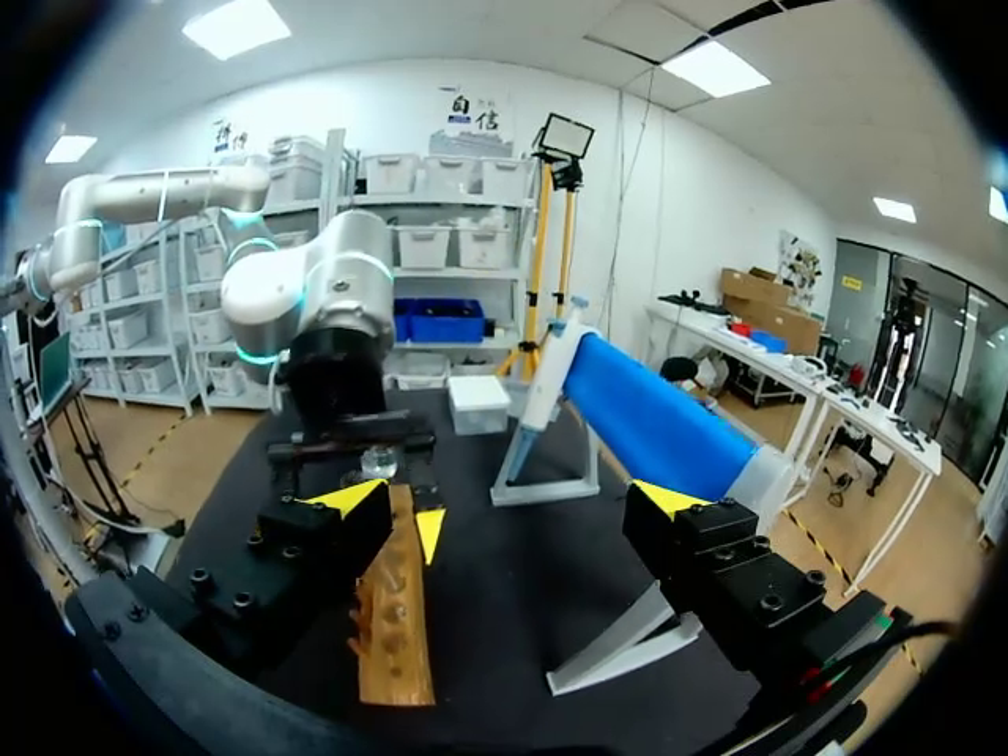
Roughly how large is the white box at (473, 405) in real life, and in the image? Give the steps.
Physical size ≈ 10.8 cm
Endpoints: (451, 407), (509, 402)
Size in pixels = √((509 - 451)² + (407 - 402)²) = 58 px
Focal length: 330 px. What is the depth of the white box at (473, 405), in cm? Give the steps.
Depth = focal length · physical size / size in pixels = 330 · 10.8 / 58 = 61.4 cm
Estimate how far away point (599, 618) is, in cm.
27.7
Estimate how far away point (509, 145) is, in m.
2.006
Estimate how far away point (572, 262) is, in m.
2.423
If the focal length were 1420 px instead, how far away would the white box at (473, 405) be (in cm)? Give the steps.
Depth = focal length · physical size / size in pixels = 1420 · 10.8 / 58 = 264.4 cm
